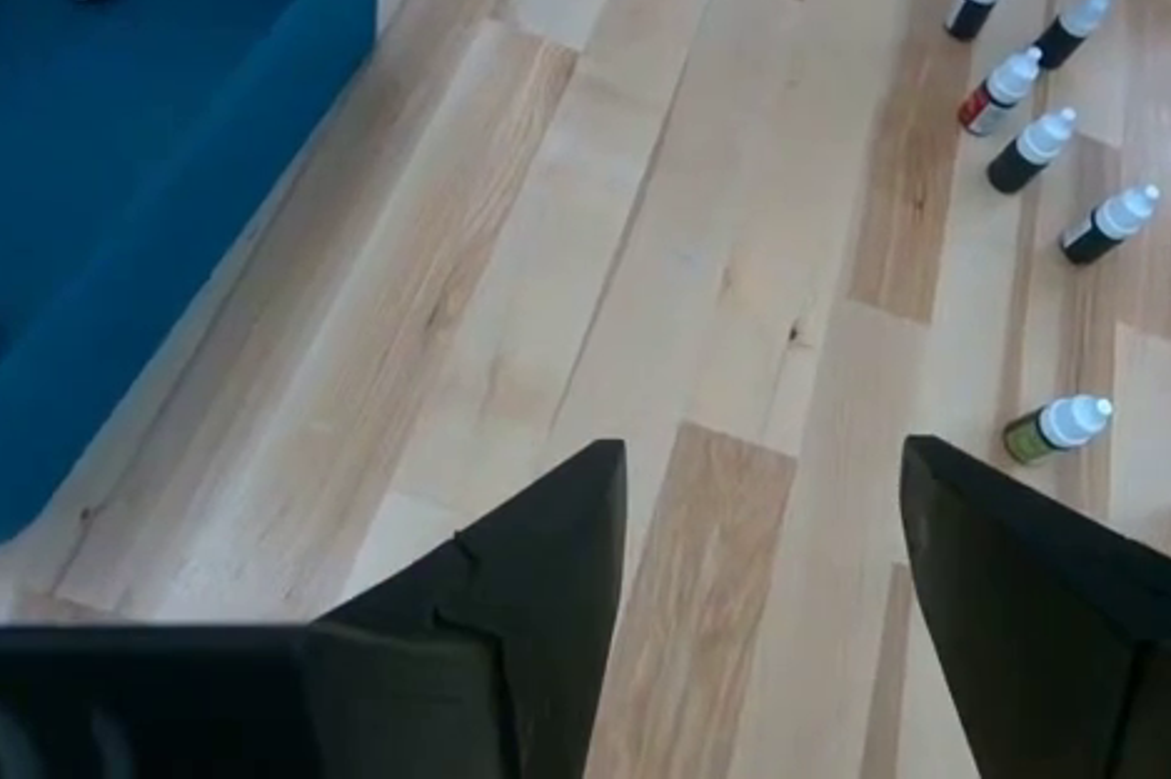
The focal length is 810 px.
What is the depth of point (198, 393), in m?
0.265
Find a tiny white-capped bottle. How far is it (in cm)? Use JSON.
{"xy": [1067, 425], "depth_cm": 29.6}
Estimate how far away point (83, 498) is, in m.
0.246
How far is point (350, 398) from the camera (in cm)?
27.6
